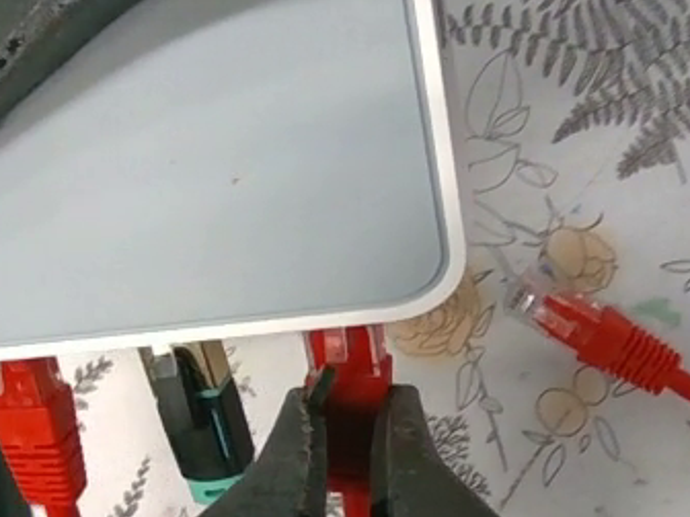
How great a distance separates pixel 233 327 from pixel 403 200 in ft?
0.10

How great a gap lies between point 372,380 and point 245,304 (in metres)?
0.03

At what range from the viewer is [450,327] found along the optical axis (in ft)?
0.75

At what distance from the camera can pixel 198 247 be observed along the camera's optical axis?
12.3 centimetres

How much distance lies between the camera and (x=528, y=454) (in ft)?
0.71

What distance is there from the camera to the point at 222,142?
0.387ft

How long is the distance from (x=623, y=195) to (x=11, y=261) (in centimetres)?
15.9

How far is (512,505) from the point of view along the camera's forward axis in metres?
0.22

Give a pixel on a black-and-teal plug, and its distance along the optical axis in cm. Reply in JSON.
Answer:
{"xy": [200, 411], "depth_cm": 14.2}

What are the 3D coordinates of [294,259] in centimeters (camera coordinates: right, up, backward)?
(-0.7, 0.0, -12.2)

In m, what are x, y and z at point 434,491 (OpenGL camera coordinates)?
(0.010, -0.026, -0.096)

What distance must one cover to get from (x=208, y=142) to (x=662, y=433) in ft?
0.49

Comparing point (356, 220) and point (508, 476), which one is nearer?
point (356, 220)

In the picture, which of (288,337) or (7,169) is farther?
(288,337)

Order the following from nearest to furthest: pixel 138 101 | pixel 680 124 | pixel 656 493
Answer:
pixel 138 101 → pixel 656 493 → pixel 680 124

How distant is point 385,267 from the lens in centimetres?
12.0

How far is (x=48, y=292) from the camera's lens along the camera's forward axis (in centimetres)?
12.7

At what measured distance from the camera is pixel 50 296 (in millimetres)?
127

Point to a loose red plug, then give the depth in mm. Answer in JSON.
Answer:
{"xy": [586, 325], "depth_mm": 223}
